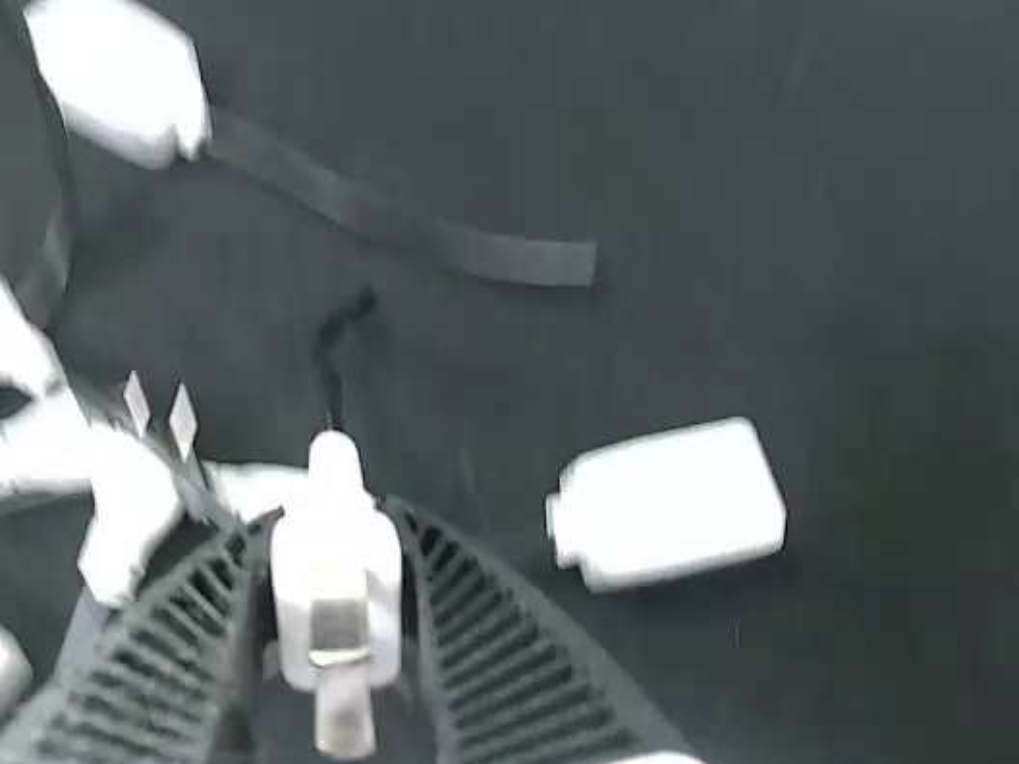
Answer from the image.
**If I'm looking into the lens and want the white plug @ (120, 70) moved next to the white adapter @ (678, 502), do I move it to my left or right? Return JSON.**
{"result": "left"}

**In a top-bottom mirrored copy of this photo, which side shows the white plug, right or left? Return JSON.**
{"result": "left"}

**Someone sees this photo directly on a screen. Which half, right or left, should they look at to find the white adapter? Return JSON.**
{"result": "right"}

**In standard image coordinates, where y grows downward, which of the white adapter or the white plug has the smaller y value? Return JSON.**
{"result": "the white plug"}

